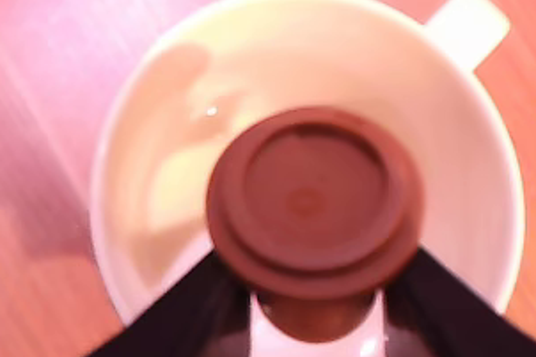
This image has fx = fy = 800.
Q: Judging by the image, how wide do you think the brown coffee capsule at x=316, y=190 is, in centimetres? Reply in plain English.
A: Width-wise, the brown coffee capsule at x=316, y=190 comes in at 2.5 centimetres.
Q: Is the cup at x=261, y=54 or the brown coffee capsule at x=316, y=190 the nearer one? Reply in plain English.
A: When the cup at x=261, y=54 and the brown coffee capsule at x=316, y=190 are compared by distance to the camera, the closer is the brown coffee capsule.
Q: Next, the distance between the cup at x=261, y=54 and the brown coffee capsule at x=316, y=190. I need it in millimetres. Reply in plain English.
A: As the crow flies, the cup at x=261, y=54 to the brown coffee capsule at x=316, y=190 is 69 millimetres.
